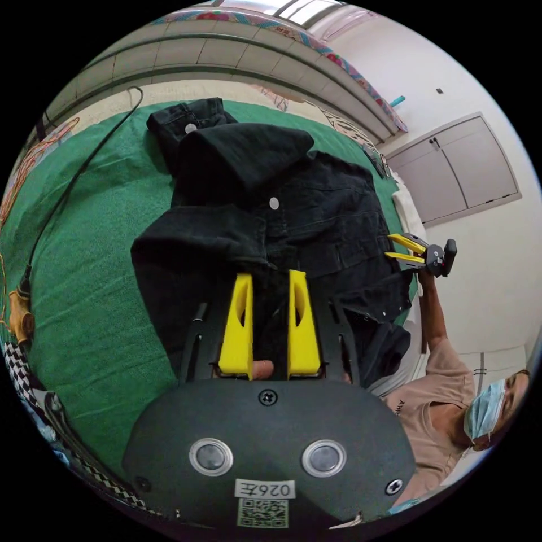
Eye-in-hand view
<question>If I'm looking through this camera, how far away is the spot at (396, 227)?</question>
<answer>Estimated at 52 centimeters.</answer>
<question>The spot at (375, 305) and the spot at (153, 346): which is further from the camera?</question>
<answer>The spot at (375, 305).</answer>
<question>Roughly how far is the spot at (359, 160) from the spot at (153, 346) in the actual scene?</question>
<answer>~73 centimeters</answer>
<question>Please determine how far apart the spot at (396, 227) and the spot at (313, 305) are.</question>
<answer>The distance is about 67 centimeters.</answer>
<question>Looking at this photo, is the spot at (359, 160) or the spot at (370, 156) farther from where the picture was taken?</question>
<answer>The spot at (370, 156) is further away.</answer>
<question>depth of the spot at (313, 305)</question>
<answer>It's roughly 9 centimeters from the lens.</answer>
